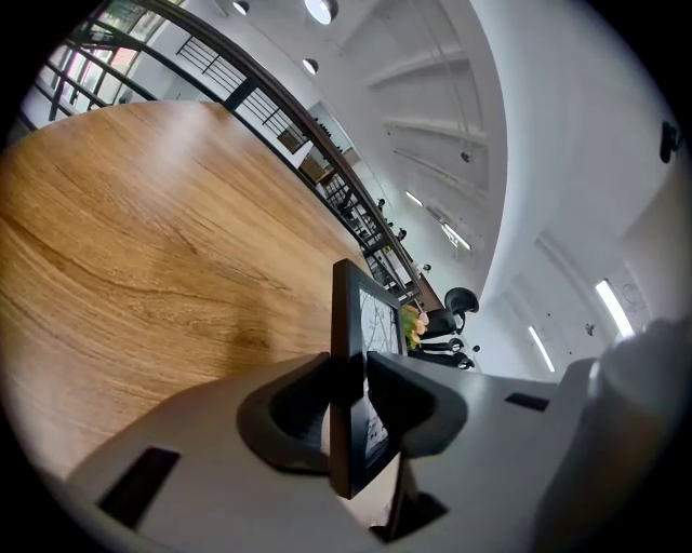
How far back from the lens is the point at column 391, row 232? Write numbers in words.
one hundred twenty-two centimetres
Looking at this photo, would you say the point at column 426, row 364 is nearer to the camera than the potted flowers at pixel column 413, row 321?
yes
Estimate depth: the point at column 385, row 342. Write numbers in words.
thirteen centimetres
